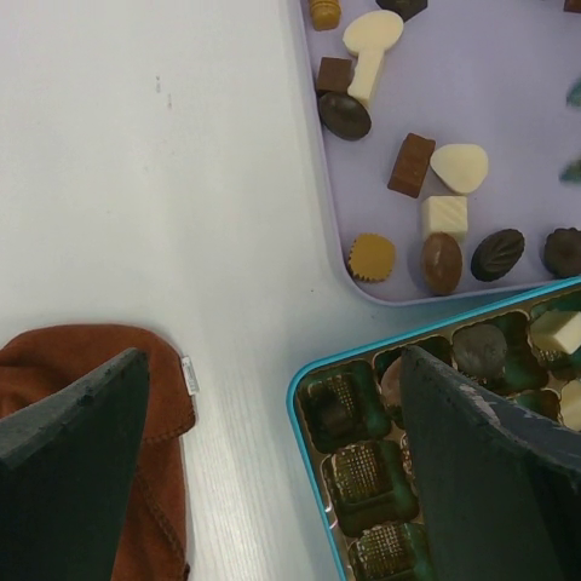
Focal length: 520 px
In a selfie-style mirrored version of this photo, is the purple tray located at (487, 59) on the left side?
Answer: Yes
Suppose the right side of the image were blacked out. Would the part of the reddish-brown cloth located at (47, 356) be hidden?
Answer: No
